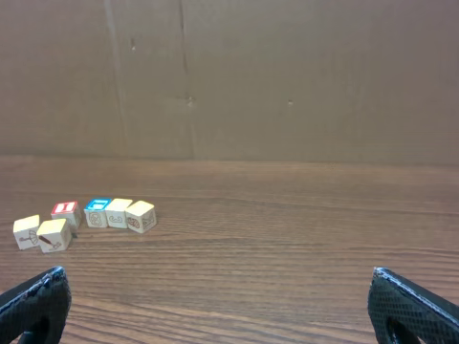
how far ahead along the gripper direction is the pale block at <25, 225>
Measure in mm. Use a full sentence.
Counting only the direction the gripper points, the pale block at <25, 225> is ahead of the jaw tips by 266 mm.
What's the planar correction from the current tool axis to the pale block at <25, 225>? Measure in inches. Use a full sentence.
The sideways and vertical offset from the gripper's axis to the pale block at <25, 225> is 10.0 in left and 6.4 in down.
